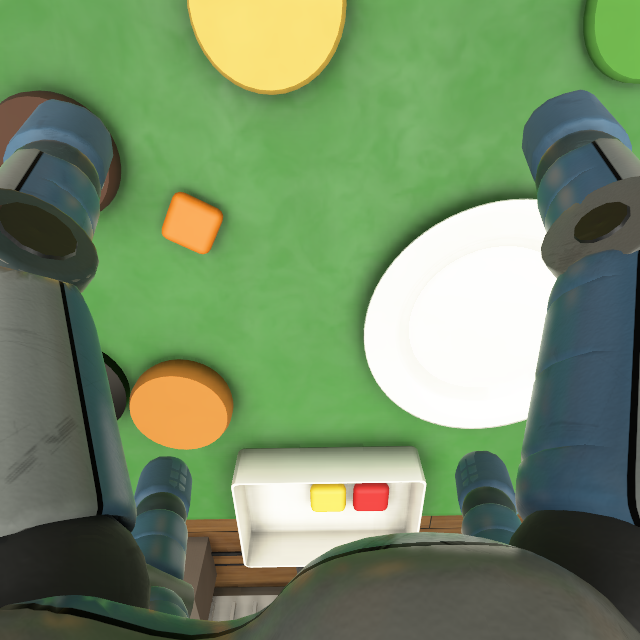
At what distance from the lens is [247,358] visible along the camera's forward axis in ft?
1.57

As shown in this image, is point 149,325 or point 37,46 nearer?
point 37,46

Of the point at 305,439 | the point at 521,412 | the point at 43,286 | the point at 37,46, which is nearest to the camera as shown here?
the point at 43,286

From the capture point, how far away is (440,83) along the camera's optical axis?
34.9 cm

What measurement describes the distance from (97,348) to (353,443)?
1.647 feet

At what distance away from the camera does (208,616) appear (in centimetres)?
188.8

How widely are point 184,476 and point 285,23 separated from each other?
0.30 meters

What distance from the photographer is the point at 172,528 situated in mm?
151

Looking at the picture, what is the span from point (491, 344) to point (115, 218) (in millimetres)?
388

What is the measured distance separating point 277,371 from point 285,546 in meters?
0.27

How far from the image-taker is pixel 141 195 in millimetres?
391

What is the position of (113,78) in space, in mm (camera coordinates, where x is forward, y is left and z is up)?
(346, 160, 187)

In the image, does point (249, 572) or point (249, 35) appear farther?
point (249, 572)

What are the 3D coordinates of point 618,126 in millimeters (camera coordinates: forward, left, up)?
(99, -67, 43)

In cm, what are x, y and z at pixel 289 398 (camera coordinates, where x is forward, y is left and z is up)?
(50.7, 3.5, -8.9)

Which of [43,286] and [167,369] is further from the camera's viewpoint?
[167,369]

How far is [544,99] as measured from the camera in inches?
13.99

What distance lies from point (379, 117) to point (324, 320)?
19.5 centimetres

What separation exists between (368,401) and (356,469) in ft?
0.26

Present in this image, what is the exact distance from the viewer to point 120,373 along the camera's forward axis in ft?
1.58

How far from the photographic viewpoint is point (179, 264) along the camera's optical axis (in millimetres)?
424

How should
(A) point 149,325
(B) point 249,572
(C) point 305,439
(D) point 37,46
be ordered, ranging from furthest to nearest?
(B) point 249,572
(C) point 305,439
(A) point 149,325
(D) point 37,46

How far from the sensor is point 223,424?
486 millimetres
